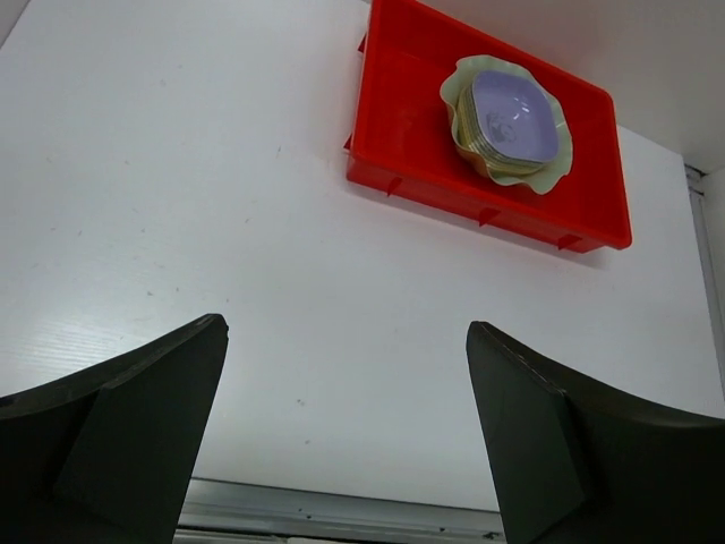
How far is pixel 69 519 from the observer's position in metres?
0.075

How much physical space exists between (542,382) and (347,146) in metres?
0.533

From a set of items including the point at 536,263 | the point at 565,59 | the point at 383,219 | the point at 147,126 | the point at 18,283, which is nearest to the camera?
the point at 18,283

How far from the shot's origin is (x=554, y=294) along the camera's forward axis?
0.650m

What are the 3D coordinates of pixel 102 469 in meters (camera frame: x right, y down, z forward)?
(-0.048, 0.035, 0.081)

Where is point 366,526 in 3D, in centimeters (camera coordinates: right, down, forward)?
(0.4, 25.8, 45.6)

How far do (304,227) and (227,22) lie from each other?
29.9 cm

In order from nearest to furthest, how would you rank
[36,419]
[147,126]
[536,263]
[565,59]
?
[36,419]
[147,126]
[536,263]
[565,59]

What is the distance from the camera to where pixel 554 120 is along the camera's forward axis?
660mm

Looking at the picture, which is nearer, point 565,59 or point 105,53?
point 105,53

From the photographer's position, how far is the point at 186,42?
0.545 meters

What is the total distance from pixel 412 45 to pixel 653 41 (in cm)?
37.7

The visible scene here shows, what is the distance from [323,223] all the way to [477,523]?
38.9cm

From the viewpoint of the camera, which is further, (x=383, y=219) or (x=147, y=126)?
(x=383, y=219)

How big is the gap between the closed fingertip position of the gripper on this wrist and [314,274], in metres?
0.370

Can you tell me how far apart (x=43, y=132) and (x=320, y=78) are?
334 mm

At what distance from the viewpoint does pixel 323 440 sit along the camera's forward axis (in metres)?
0.463

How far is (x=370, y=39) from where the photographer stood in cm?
56.2

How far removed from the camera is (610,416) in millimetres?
67

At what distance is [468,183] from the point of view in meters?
0.649

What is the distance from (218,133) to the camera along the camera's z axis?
52.4 centimetres

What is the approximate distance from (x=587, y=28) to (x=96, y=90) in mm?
694

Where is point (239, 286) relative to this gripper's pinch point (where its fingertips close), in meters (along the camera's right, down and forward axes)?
(-0.126, -0.006, 0.330)

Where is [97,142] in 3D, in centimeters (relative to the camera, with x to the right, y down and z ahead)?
(-28.1, -14.2, 46.9)

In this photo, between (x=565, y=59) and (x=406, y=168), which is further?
(x=565, y=59)

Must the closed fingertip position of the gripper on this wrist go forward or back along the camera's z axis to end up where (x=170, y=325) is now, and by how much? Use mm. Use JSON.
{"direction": "forward", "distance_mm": 291}

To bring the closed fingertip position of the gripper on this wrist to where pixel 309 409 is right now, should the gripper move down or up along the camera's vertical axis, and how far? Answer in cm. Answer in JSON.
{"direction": "down", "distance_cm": 12.4}
